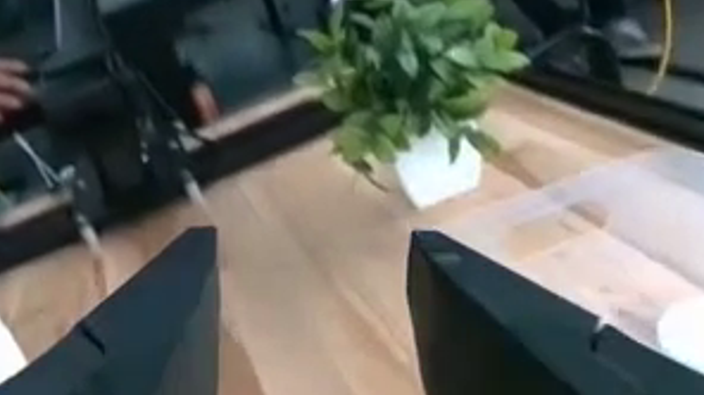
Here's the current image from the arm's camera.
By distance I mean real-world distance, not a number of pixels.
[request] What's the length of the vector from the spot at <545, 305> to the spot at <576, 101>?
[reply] ~23.9 in
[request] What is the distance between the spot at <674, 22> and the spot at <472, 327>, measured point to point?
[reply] ~138.4 in
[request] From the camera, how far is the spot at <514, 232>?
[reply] ~20.4 in
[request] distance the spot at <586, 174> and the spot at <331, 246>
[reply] ~7.2 in
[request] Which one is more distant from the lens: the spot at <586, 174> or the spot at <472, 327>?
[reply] the spot at <586, 174>
